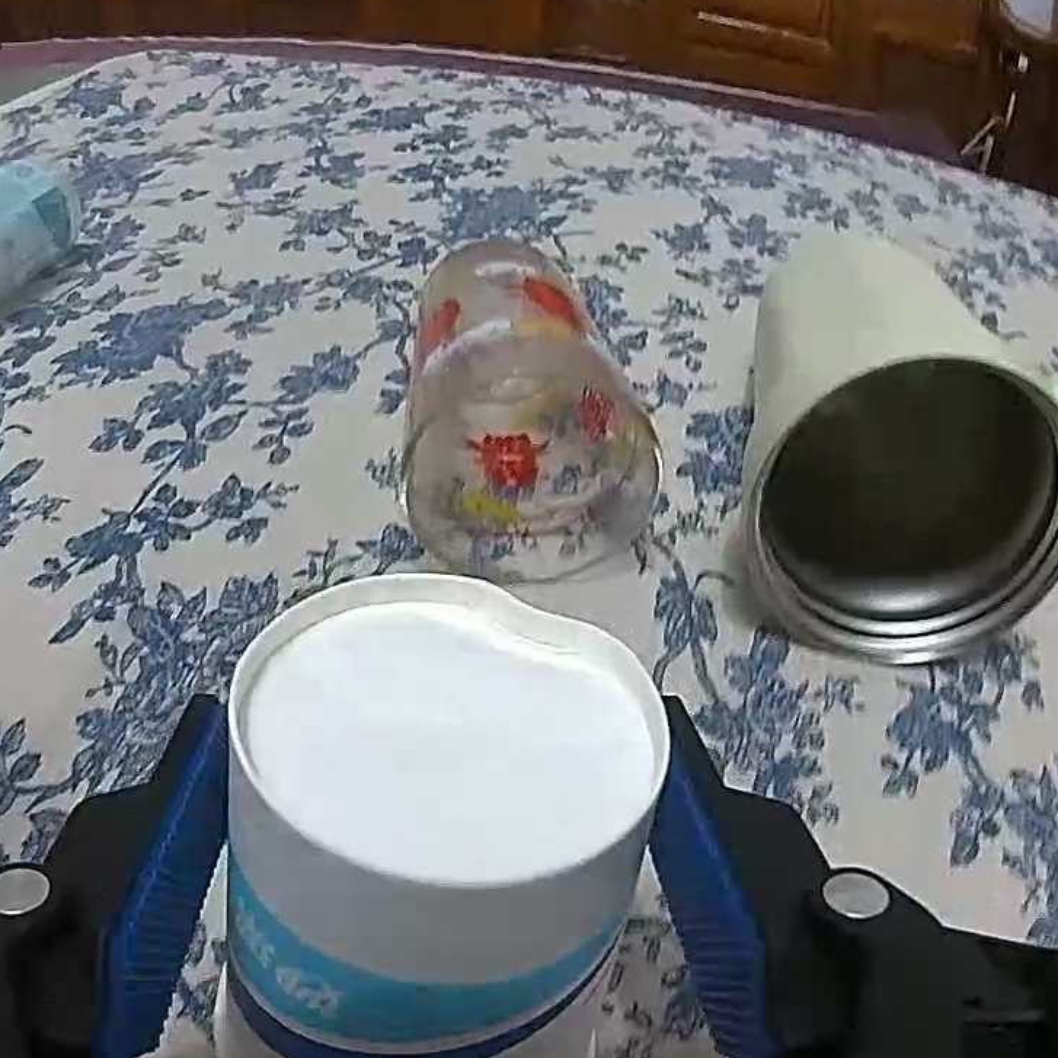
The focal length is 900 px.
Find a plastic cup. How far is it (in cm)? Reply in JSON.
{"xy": [531, 451], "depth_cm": 25.7}
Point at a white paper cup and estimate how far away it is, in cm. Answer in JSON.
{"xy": [443, 753], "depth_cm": 9.9}
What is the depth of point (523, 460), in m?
0.26
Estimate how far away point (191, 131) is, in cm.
53.8
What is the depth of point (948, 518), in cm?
22.6
